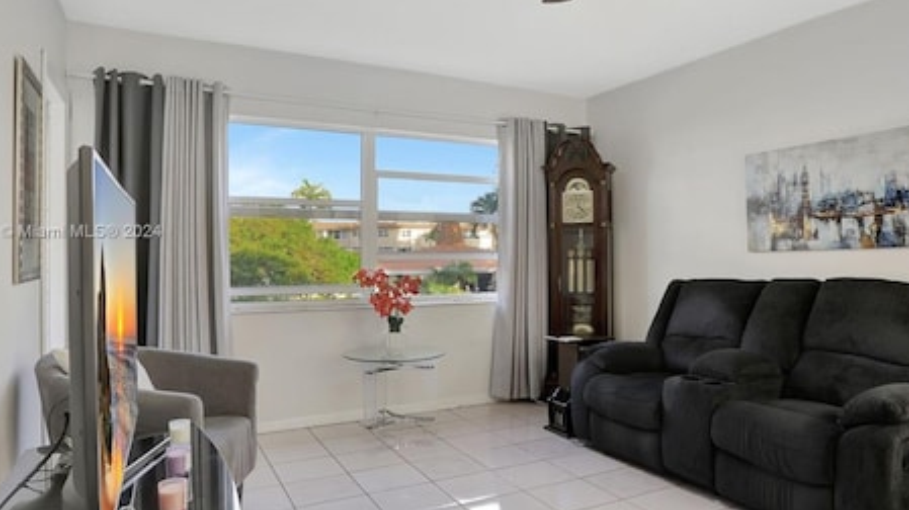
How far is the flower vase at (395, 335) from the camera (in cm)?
455.9
